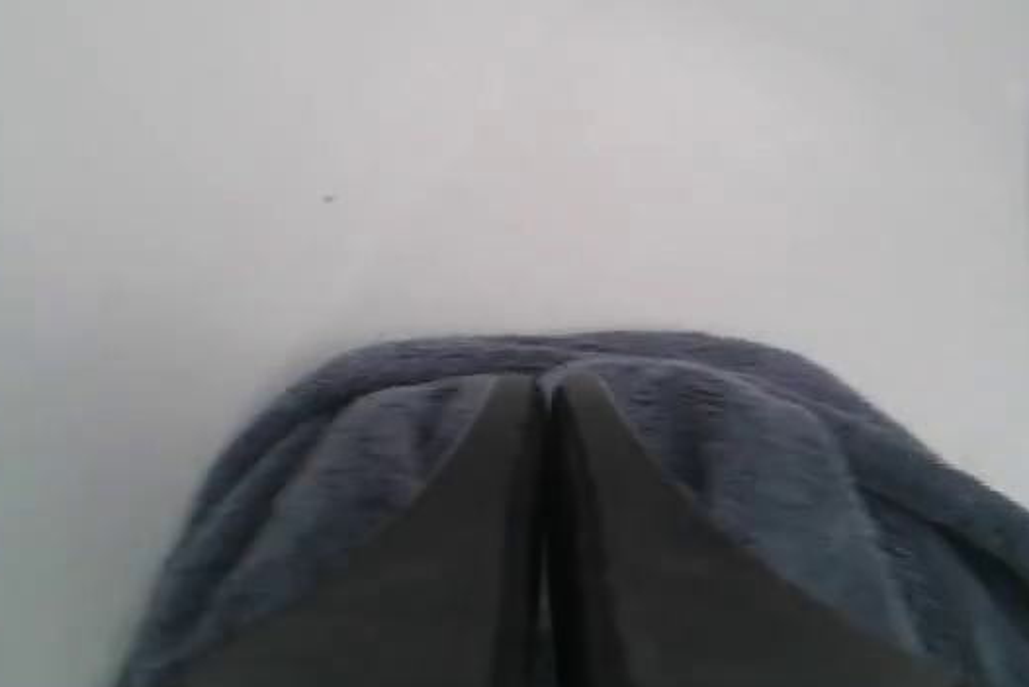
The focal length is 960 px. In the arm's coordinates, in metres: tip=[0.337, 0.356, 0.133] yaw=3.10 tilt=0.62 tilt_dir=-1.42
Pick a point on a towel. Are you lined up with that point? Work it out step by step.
Towel: at (791, 443)
Where the gripper would land if it went straight down: (600, 487)
Offset right in the image ≈ 0.037 m
Offset up in the image ≈ 0.010 m
Image right, in the arm's axes = (cos(yaw), sin(yaw)) = (cos(3.10), sin(3.10)) = (-0.999, 0.042)
Image up, in the arm's axes = (-sin(yaw), cos(yaw)) = (-0.042, -0.999)
Move = offset right * image right + offset up * image up = 0.037 * (-0.999, 0.042) + 0.010 * (-0.042, -0.999) = (-0.037, -0.008) m
New position = tip + move = (0.337, 0.356) + (-0.037, -0.008) = (0.300, 0.348) m
Length of the move = sqrt((-0.037)^2 + (-0.008)^2) = 0.038 m
Lined up (within 0.02 m)? 0.038 >= 0.02, so no
